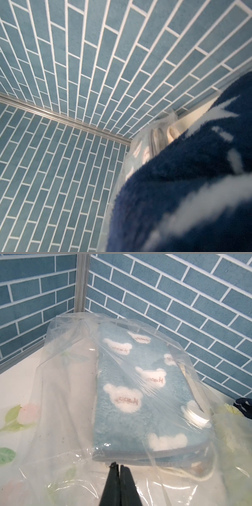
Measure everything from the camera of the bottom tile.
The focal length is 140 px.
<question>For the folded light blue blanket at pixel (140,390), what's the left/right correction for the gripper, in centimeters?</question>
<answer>4.1 centimeters right</answer>
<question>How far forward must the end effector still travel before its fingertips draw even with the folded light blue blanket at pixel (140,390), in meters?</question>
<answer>0.177 meters</answer>
